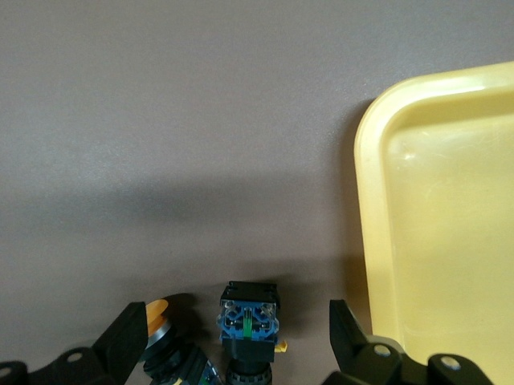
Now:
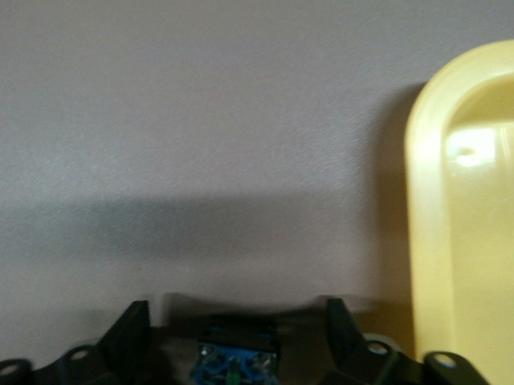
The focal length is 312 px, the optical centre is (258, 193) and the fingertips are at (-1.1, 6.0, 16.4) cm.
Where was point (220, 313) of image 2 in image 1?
[234, 279]
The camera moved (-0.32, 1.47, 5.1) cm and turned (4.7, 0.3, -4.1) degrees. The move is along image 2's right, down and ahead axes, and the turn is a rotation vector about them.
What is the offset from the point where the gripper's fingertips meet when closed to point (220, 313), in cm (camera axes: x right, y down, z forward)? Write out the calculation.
Match in image 1: (234, 279)
Lens distortion: small
Without the rotation = (234, 279) rotated by (-4.7, -0.3, 4.1) degrees = (225, 305)
Disparity in y = 305 - 313 = -8 px, too small to triangulate
Estimated depth ≈ 15.3 cm
Right of the camera = (x - centre x) × depth / focal length = (220 - 258) × 15.3 / 312 = -1.9 cm
Down from the camera = (y - centre y) × depth / focal length = (313 - 193) × 15.3 / 312 = 5.9 cm
From the fingertips = (right, down, depth) - fingertips = (-1.9, 5.9, 15.3) - (-1.1, 6.0, 16.4) = (-0.8, -0.1, -1.1) cm
Between the fingers? yes
